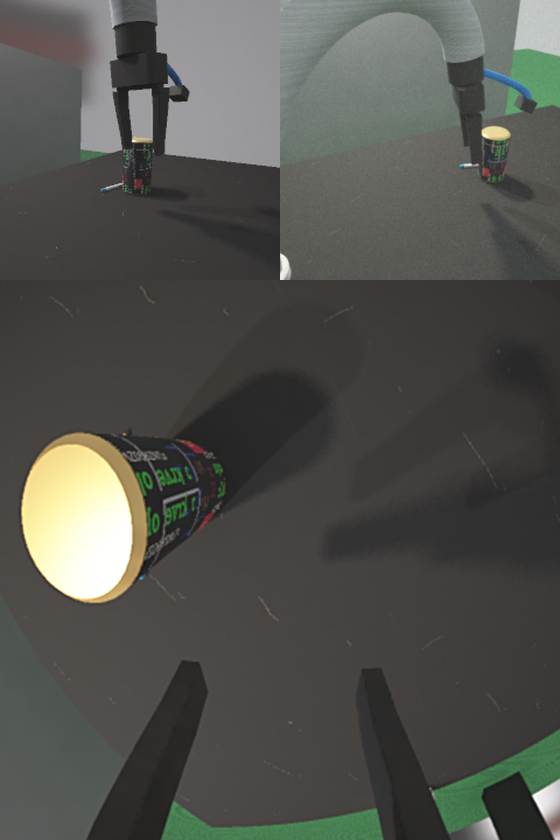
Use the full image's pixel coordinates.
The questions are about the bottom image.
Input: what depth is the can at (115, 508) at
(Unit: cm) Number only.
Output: 8.9
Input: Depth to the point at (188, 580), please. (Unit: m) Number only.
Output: 0.231
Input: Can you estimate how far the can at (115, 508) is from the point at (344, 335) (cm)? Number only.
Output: 18.4
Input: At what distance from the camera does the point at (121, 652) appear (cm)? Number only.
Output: 26.1
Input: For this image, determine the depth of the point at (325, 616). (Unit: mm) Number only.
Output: 234
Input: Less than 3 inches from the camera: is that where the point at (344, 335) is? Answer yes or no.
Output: no
